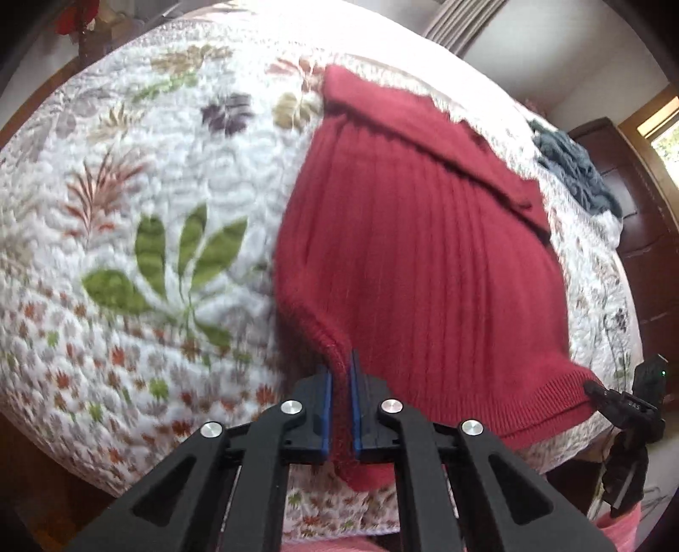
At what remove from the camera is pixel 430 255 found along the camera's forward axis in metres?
0.229

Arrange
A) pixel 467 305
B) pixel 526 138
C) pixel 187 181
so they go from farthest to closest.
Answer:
pixel 526 138, pixel 467 305, pixel 187 181

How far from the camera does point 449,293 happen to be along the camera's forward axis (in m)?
0.221

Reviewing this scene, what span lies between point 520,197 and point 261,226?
483 mm

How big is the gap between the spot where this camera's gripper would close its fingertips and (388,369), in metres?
0.058

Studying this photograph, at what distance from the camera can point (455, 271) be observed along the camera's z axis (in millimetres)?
237

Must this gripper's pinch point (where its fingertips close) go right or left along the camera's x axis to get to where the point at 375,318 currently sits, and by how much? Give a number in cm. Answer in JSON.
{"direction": "right", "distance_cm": 2.5}

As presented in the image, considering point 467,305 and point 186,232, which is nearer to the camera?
point 186,232

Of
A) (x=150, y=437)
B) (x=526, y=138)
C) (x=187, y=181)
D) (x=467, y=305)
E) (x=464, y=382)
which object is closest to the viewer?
(x=150, y=437)

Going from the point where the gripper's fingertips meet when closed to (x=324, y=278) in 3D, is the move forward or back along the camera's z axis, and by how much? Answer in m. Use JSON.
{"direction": "forward", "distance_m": 0.040}

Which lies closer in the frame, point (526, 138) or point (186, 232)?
point (186, 232)

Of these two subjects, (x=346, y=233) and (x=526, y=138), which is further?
(x=526, y=138)

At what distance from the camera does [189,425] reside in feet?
0.418

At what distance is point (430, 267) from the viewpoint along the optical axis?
224 mm

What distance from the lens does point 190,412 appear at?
5.13 inches

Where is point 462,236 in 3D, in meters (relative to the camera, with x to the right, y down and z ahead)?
(0.136, -0.057, 0.261)

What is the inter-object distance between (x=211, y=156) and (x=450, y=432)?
0.775 ft

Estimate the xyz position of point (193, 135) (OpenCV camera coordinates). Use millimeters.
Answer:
(-135, -141, 182)

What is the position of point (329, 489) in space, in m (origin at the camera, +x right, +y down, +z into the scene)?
(-0.008, 0.155, 0.157)

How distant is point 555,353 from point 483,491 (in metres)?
0.358

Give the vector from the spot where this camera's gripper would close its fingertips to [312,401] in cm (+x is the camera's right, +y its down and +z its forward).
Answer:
(-0.9, 0.2, -5.1)

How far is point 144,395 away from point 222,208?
0.140 m

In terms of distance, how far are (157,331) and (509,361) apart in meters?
0.316

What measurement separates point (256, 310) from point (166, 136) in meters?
0.189

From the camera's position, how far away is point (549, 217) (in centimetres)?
44.0

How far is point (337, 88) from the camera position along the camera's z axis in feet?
0.943

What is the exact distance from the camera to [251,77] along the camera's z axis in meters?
0.237
